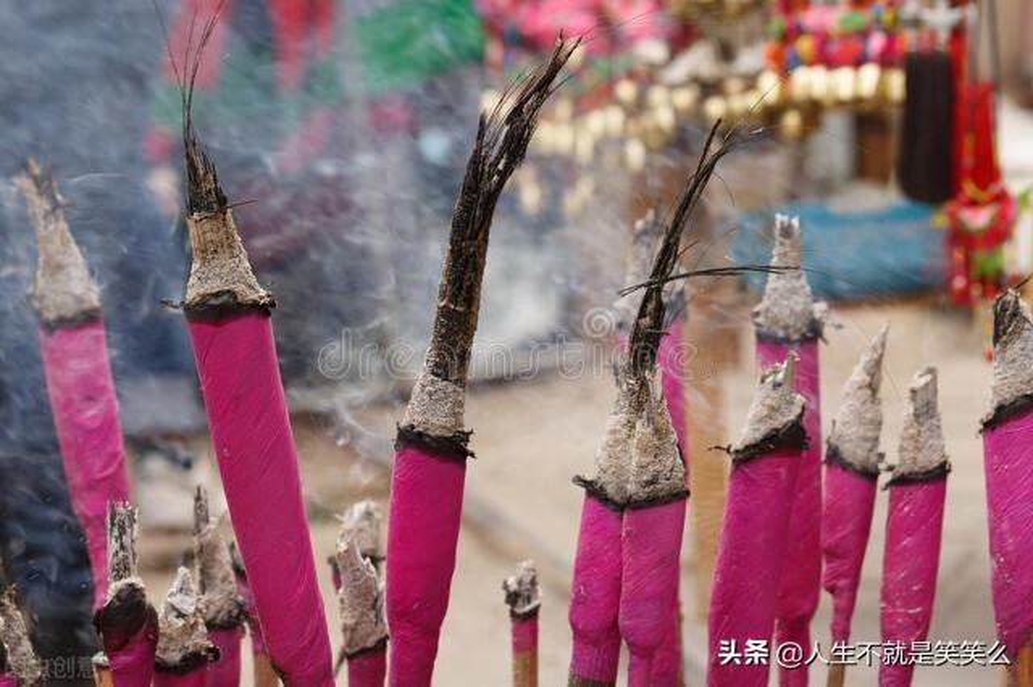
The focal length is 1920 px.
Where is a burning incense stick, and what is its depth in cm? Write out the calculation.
Position in the image: (76, 373)
Opposite edges: (31, 160), (105, 599)
Apparent size = √((105 − 31)² + (599 − 160)²) = 445 px
True size ≈ 11.4 cm
Depth = focal length × true size ÷ apparent size = 1920 × 11.4 ÷ 445 = 49.2 cm
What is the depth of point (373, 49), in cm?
62.9
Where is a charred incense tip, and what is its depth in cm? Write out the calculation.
Position in the image: (57, 257)
Opposite edges: (31, 158), (73, 323)
Apparent size = √((73 − 31)² + (323 − 158)²) = 170 px
True size ≈ 4.3 cm
Depth = focal length × true size ÷ apparent size = 1920 × 4.3 ÷ 170 = 48.6 cm
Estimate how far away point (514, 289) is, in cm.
64.8
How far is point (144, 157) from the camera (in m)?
0.578
